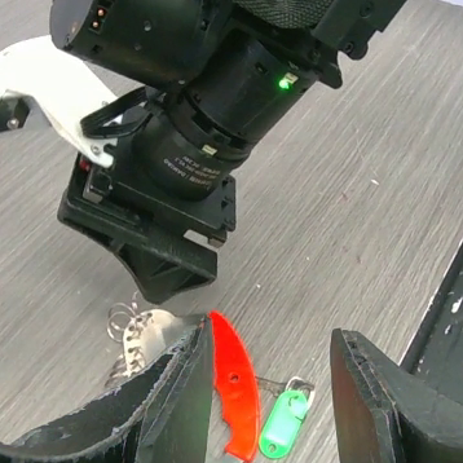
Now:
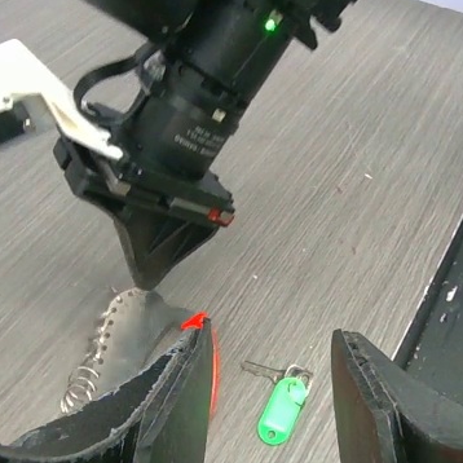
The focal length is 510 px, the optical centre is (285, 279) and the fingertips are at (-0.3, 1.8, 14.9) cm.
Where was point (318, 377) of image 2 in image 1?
[319, 389]
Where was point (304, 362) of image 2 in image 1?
[306, 375]
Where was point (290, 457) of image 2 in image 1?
out of view
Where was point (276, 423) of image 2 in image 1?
[277, 437]
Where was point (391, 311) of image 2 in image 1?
[395, 322]
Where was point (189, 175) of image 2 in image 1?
[187, 198]
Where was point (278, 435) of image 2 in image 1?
[279, 448]
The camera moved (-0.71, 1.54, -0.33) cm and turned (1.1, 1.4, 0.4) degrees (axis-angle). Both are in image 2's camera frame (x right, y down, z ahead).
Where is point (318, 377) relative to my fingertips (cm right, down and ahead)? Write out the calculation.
Same point in image 1: (319, 389)
Lens distortion: small
With the camera's turn undone = (319, 389) rotated by (-1.1, -1.4, -0.4) degrees = (307, 399)
Disparity in y = 399 - 377 = 22 px
Pixels from centre = 399 - 279 = 120 px
Depth = (focal length × move down - pixels from centre × move ahead) / disparity = (510 × 1.54 - 120 × (-0.33)) / 22 = (785.4 - (-39.6)) / 22 = 825 / 22 = 37.5 cm
Right of the camera = (x - centre x) × depth / focal length = (318 - 285) × 37.5 / 510 = 2.4 cm
Down from the camera = (y - centre y) × depth / focal length = (377 - 279) × 37.5 / 510 = 7.2 cm
Offset = (right, down, depth) - fingertips = (2.4, 7.2, 37.5) - (-0.3, 1.8, 14.9) = (2.7, 5.4, 22.6) cm
Between the fingers? no
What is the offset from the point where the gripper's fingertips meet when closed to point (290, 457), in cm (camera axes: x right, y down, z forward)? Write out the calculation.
Same point in image 1: out of view, so can't triangulate
Depth ≈ 33.3 cm
Right of the camera = (x - centre x) × depth / focal length = (290 - 285) × 33.3 / 510 = 0.3 cm
Down from the camera = (y - centre y) × depth / focal length = (457 - 279) × 33.3 / 510 = 11.6 cm
Offset = (right, down, depth) - fingertips = (0.3, 11.6, 33.3) - (-0.3, 1.8, 14.9) = (0.6, 9.8, 18.4) cm
Between the fingers? no
